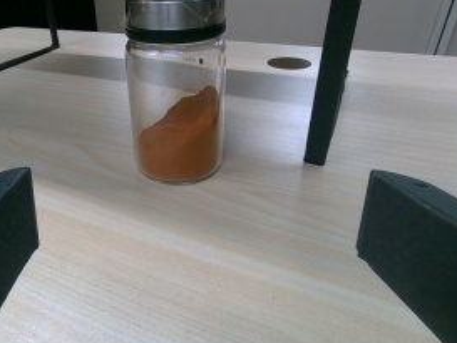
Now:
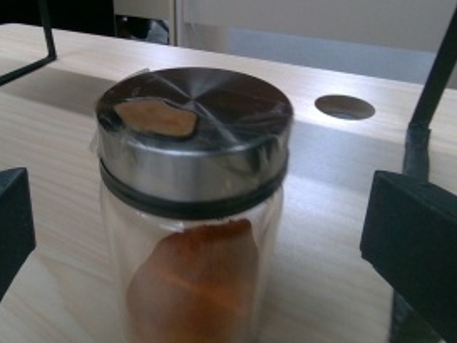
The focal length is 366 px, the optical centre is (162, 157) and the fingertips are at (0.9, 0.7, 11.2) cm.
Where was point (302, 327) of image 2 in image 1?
[249, 159]
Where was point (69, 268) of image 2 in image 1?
[95, 147]
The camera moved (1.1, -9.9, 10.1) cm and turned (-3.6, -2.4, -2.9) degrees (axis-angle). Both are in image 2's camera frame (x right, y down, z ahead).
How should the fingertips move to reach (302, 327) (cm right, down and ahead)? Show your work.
Same point in image 1: (249, 159)
Lens distortion: small
Without the rotation = (249, 159) rotated by (3.6, 2.4, 2.9) degrees = (266, 141)
Disparity in y = 141 − 327 = -186 px
Pixels from centre = 141 − 157 = -16 px
Depth = (focal length × move down − pixels from centre × move ahead) / disparity = (366 × (-9.9) − (-16) × 10.1) / (-186) = (-3623.4 − (-161.6)) / (-186) = -3461.8 / (-186) = 18.6 cm
Right of the camera = (x − centre x) × depth / focal length = (302 − 162) × 18.6 / 366 = 7.1 cm
Down from the camera = (y − centre y) × depth / focal length = (327 − 157) × 18.6 / 366 = 8.6 cm
Offset = (right, down, depth) − fingertips = (7.1, 8.6, 18.6) − (0.9, 0.7, 11.2) = (6.2, 7.9, 7.4) cm
Is that point where the fingertips would close? no
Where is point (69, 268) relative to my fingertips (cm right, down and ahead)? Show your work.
Same point in image 1: (95, 147)
Lens distortion: small
Without the rotation = (95, 147) rotated by (3.6, 2.4, 2.9) degrees = (112, 121)
Disparity in y = 121 − 268 = -147 px
Pixels from centre = 121 − 157 = -36 px
Depth = (focal length × move down − pixels from centre × move ahead) / disparity = (366 × (-9.9) − (-36) × 10.1) / (-147) = (-3623.4 − (-363.6)) / (-147) = -3259.8 / (-147) = 22.2 cm
Right of the camera = (x − centre x) × depth / focal length = (69 − 162) × 22.2 / 366 = -5.6 cm
Down from the camera = (y − centre y) × depth / focal length = (268 − 157) × 22.2 / 366 = 6.7 cm
Offset = (right, down, depth) − fingertips = (-5.6, 6.7, 22.2) − (0.9, 0.7, 11.2) = (-6.5, 6.0, 11.0) cm
Is that point where the fingertips would close? no
